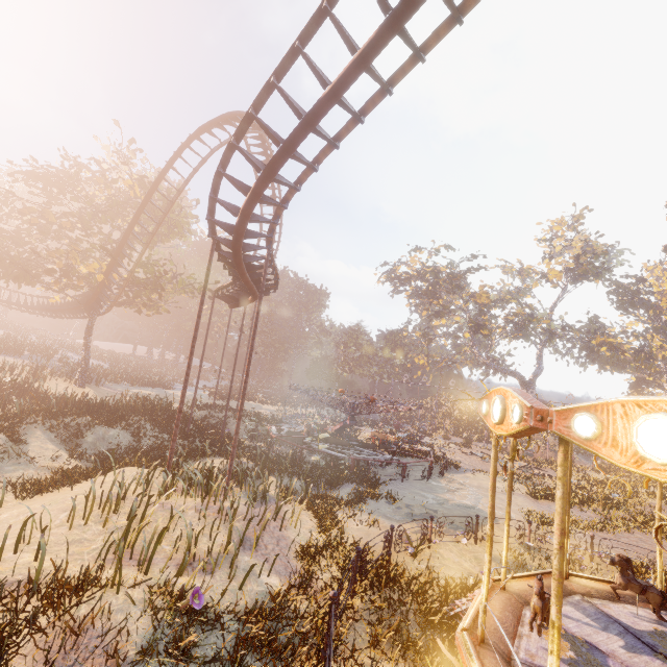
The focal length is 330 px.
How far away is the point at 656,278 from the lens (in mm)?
61219

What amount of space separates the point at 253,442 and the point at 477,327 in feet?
112

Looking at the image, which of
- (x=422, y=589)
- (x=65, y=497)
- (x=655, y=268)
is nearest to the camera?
(x=422, y=589)

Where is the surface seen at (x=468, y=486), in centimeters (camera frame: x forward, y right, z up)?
(1955, 791, -895)

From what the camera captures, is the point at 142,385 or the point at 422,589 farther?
the point at 142,385

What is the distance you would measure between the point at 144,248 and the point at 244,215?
17551 mm

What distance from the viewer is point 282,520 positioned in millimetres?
10719

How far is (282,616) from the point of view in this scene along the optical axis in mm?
6867

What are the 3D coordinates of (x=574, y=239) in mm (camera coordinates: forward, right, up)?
(51562, 37302, 14583)

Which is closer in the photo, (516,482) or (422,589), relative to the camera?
(422,589)

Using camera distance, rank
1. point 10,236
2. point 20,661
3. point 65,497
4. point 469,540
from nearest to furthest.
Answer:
1. point 20,661
2. point 65,497
3. point 469,540
4. point 10,236

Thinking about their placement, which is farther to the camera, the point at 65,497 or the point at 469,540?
the point at 469,540

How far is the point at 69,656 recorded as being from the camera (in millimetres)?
4582

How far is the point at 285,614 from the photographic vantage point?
22.3 ft

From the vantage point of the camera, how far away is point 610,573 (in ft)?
35.5

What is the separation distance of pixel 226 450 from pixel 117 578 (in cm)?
1323

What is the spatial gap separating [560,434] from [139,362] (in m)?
66.5

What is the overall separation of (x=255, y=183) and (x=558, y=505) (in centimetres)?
961

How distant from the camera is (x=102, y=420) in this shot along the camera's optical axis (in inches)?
676

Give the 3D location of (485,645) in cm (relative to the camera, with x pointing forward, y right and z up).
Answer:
(501, 228, -469)

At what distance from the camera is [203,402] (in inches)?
1324

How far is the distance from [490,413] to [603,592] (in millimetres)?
5988

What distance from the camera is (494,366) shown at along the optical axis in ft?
162
